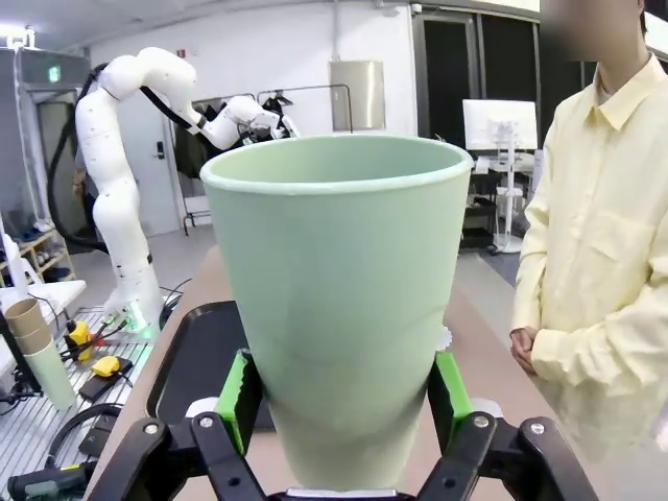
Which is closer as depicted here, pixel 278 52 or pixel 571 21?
pixel 571 21

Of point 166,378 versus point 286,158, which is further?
point 166,378

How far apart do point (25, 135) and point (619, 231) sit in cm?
408.8

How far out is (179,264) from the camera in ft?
10.88

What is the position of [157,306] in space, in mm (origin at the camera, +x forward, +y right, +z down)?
(928, -480, 122)

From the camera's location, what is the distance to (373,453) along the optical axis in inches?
5.38

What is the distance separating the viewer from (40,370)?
0.58m

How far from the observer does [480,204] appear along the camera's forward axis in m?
2.89

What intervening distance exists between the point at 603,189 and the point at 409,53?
3.85m

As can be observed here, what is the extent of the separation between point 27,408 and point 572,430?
46.92 inches

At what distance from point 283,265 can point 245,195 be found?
2.0cm

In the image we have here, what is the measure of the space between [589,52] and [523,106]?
267.0cm

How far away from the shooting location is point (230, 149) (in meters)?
1.09

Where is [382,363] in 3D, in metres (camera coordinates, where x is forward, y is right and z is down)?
(0.110, 0.014, 0.031)

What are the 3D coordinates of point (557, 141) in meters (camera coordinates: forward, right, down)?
(0.650, 0.450, -0.243)

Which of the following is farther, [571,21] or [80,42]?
[80,42]

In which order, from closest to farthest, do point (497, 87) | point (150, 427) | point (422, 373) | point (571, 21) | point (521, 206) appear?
1. point (150, 427)
2. point (422, 373)
3. point (571, 21)
4. point (521, 206)
5. point (497, 87)

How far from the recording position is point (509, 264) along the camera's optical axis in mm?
2711

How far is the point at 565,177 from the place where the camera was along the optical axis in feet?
2.01

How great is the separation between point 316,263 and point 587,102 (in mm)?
722

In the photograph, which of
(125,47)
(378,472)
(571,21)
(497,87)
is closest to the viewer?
(378,472)

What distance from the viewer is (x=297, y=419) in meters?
0.13

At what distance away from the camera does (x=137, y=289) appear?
34.85 inches
